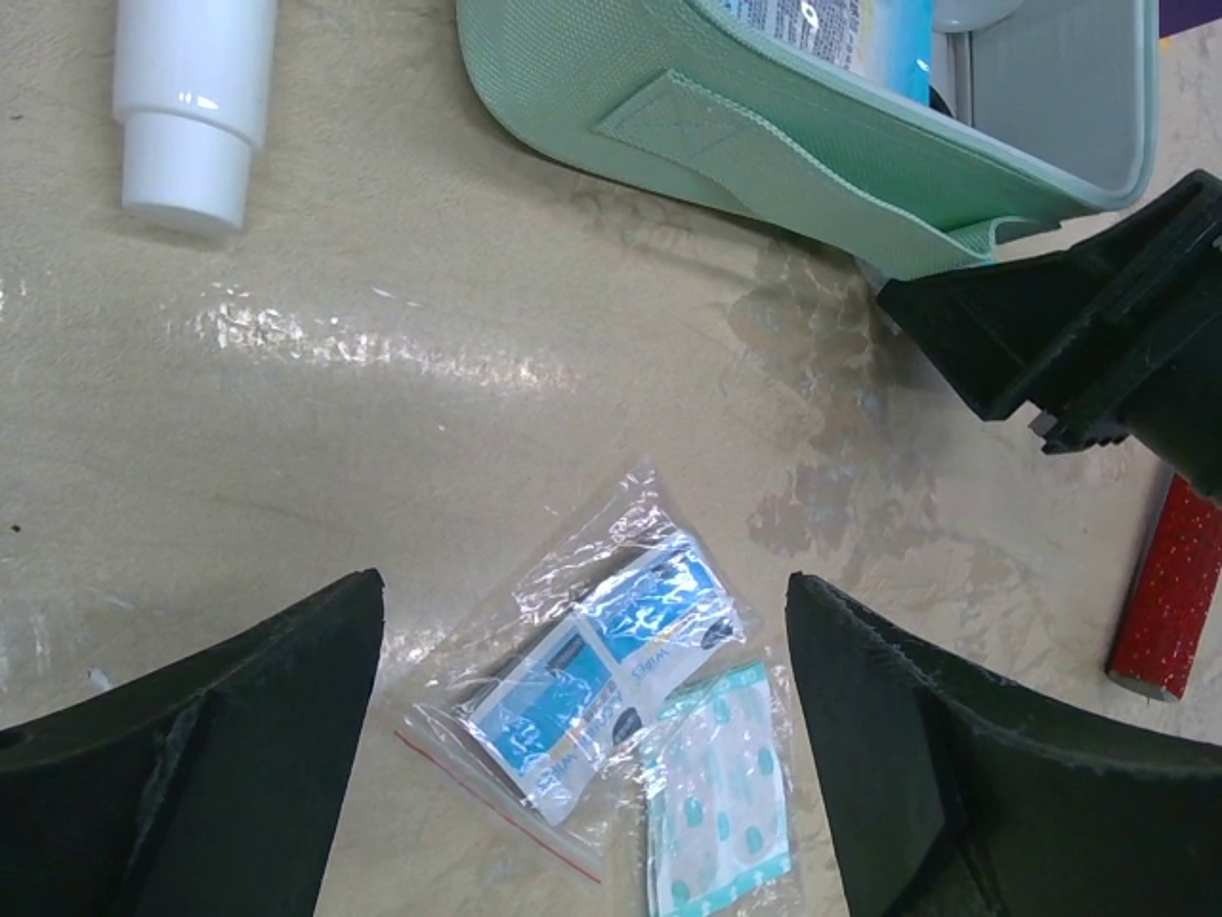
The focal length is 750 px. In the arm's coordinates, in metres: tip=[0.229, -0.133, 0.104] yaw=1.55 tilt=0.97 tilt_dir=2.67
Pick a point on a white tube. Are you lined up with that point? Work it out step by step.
White tube: pixel (193, 58)
Going straight down, the gripper lands at: (425, 542)
Gap right in the picture ≈ -0.064 m
Gap up in the picture ≈ 0.115 m
Picture right, in the arm's axes = (cos(yaw), sin(yaw)) = (cos(1.55), sin(1.55)) = (0.021, 1.000)
Picture up, in the arm's axes = (-sin(yaw), cos(yaw)) = (-1.000, 0.021)
Move = gap right × picture right + gap up × picture up = -0.064 × (0.021, 1.000) + 0.115 × (-1.000, 0.021) = (-0.116, -0.062) m
Target = tip + move = (0.229, -0.133) + (-0.116, -0.062) = (0.113, -0.195) m
Length of the move = √((-0.116)² + (-0.062)²) = 0.132 m
Lined up (within 0.02 m)? 0.132 ≥ 0.02, so no
